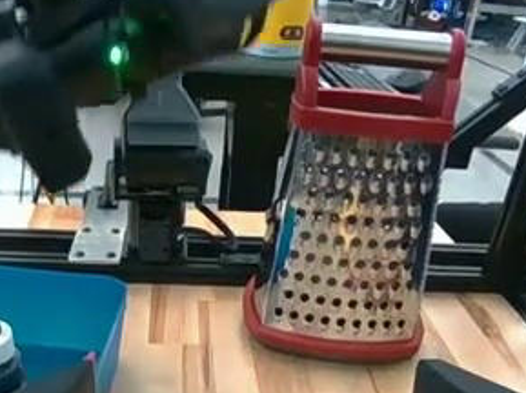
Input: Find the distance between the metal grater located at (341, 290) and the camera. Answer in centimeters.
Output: 46.4 cm
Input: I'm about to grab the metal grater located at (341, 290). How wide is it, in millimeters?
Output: 114 mm
